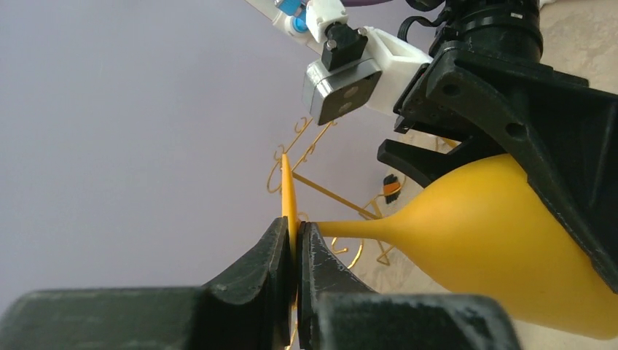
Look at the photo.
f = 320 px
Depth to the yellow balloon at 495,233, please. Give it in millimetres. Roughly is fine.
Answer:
144
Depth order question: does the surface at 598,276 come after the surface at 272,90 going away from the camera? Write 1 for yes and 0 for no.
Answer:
0
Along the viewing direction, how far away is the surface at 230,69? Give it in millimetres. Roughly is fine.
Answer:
665
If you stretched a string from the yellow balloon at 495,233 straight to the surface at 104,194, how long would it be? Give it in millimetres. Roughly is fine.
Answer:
613
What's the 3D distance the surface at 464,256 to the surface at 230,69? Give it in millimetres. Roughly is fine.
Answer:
630
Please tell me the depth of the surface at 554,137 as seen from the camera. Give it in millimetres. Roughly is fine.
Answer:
154
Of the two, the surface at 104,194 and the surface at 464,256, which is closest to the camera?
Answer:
surface at 464,256
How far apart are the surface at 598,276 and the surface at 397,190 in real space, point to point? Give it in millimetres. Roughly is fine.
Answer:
671
